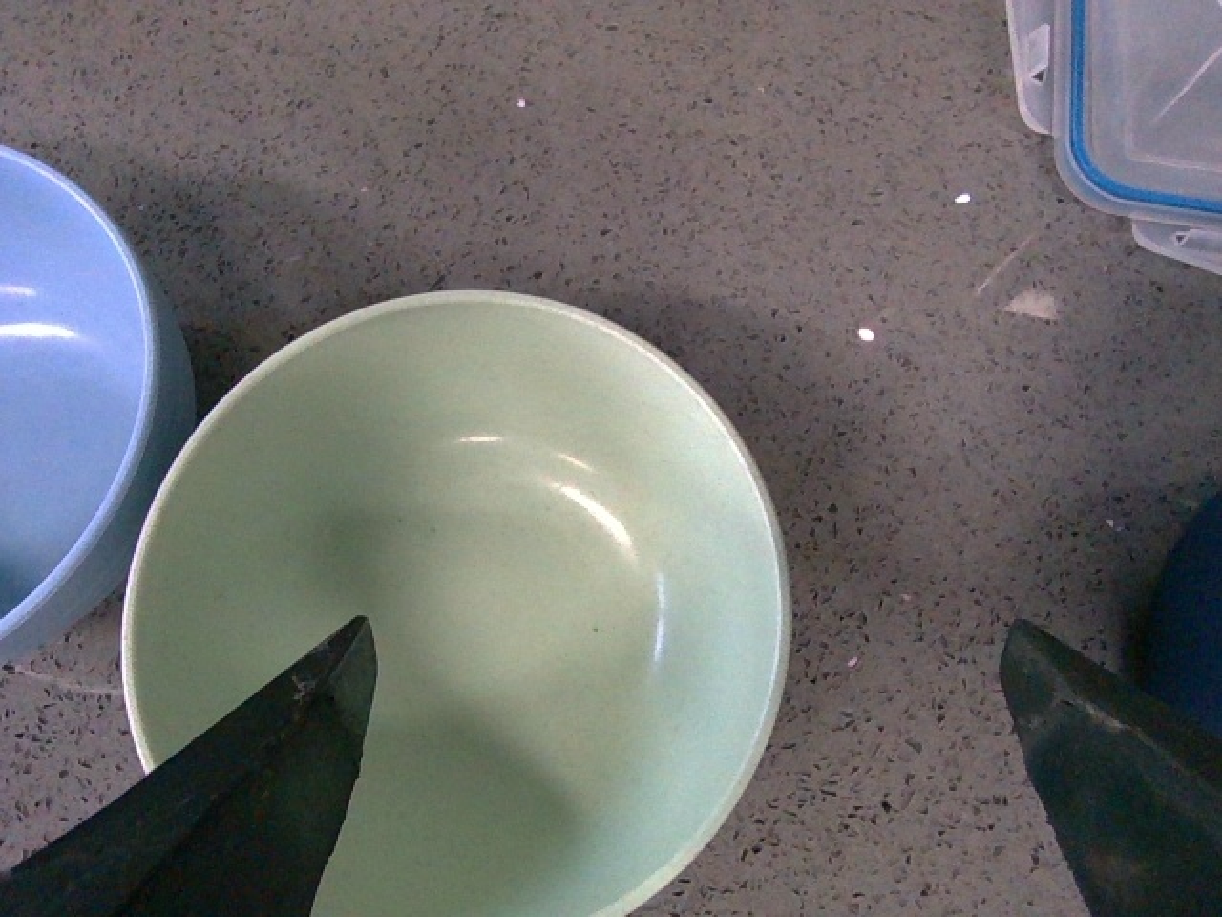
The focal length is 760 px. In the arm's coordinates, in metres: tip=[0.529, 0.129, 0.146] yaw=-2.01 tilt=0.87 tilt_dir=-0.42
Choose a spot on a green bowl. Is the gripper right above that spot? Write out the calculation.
Green bowl: pixel (485, 472)
Going straight down, the gripper lands at: (649, 685)
Gap right in the picture ≈ -0.044 m
Gap up in the picture ≈ 0.054 m
Picture right, in the arm's axes = (cos(yaw), sin(yaw)) = (cos(-2.01), sin(-2.01)) = (-0.425, -0.905)
Picture up, in the arm's axes = (-sin(yaw), cos(yaw)) = (0.905, -0.425)
Move = gap right · picture right + gap up · picture up = -0.044 · (-0.425, -0.905) + 0.054 · (0.905, -0.425) = (0.068, 0.017) m
Target = tip + move = (0.529, 0.129) + (0.068, 0.017) = (0.597, 0.146) m
Length of the move = √(0.068² + 0.017²) = 0.070 m
Lined up (within 0.02 m)? 0.070 ≥ 0.02, so no
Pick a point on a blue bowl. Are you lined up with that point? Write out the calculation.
Blue bowl: pixel (96, 367)
Going straight down, the gripper lands at: (649, 685)
Gap right in the picture ≈ -0.161 m
Gap up in the picture ≈ 0.086 m
Picture right, in the arm's axes = (cos(yaw), sin(yaw)) = (cos(-2.01), sin(-2.01)) = (-0.425, -0.905)
Picture up, in the arm's axes = (-sin(yaw), cos(yaw)) = (0.905, -0.425)
Move = gap right · picture right + gap up · picture up = -0.161 · (-0.425, -0.905) + 0.086 · (0.905, -0.425) = (0.146, 0.109) m
Target = tip + move = (0.529, 0.129) + (0.146, 0.109) = (0.675, 0.238) m
Length of the move = √(0.146² + 0.109²) = 0.182 m
Lined up (within 0.02 m)? 0.182 ≥ 0.02, so no
